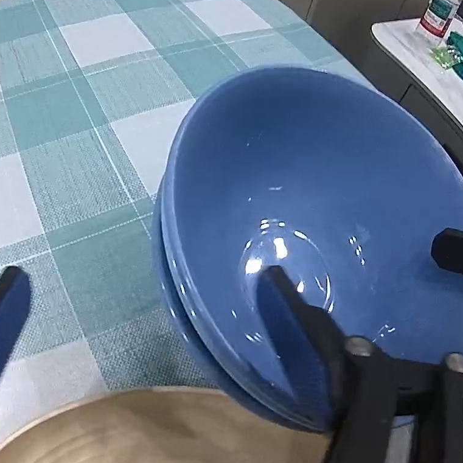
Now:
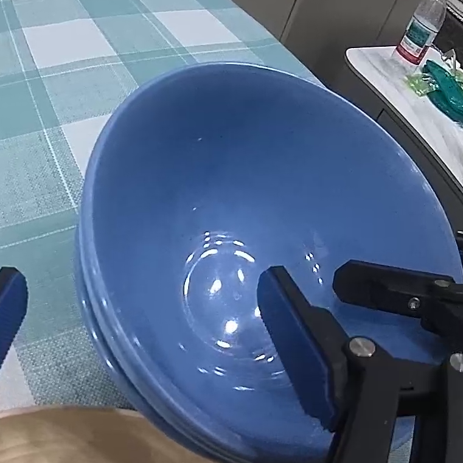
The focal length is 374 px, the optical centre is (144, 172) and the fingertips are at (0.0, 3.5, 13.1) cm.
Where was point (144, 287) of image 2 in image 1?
[211, 271]
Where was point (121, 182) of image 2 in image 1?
[188, 182]
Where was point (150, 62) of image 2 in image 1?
[187, 54]
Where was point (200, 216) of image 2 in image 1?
[253, 206]
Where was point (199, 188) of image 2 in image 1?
[251, 180]
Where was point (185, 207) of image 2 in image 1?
[240, 198]
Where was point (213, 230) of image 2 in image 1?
[270, 217]
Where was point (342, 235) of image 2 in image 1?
[382, 218]
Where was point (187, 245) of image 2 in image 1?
[243, 233]
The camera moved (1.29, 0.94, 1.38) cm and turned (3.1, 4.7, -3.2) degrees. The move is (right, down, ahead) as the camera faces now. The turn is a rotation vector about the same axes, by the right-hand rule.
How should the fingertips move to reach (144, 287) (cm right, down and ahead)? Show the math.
In image 1: (211, 271)
Lens distortion: too large to triangulate
Depth ≈ 14.5 cm
Right of the camera = (x − centre x) × depth ÷ focal length = (144 − 144) × 14.5 ÷ 374 = 0.0 cm
Down from the camera = (y − centre y) × depth ÷ focal length = (287 − 172) × 14.5 ÷ 374 = 4.5 cm
From the fingertips = (right, down, depth) − fingertips = (0.0, 4.5, 14.5) − (0.0, 3.5, 13.1) = (0.0, 1.0, 1.4) cm
Between the fingers? maybe
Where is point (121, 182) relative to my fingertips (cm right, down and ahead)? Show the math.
In image 1: (188, 182)
Lens distortion: small
With the camera's turn undone = (188, 182) rotated by (-3.1, -4.7, 3.2) degrees = (156, 204)
Parallax in x = 156 − 121 = 35 px
Pixels from centre = 156 − 144 = 12 px
Depth = (focal length × move right − pixels from centre × move ahead) ÷ parallax = (374 × 1.29 − 12 × 1.38) ÷ 35 = (482.46 − 16.56) ÷ 35 = 465.9 ÷ 35 = 13.3 cm
Right of the camera = (x − centre x) × depth ÷ focal length = (121 − 144) × 13.3 ÷ 374 = -0.8 cm
Down from the camera = (y − centre y) × depth ÷ focal length = (182 − 172) × 13.3 ÷ 374 = 0.4 cm
From the fingertips = (right, down, depth) − fingertips = (-0.8, 0.4, 13.3) − (0.0, 3.5, 13.1) = (-0.8, -3.1, 0.2) cm
Between the fingers? no
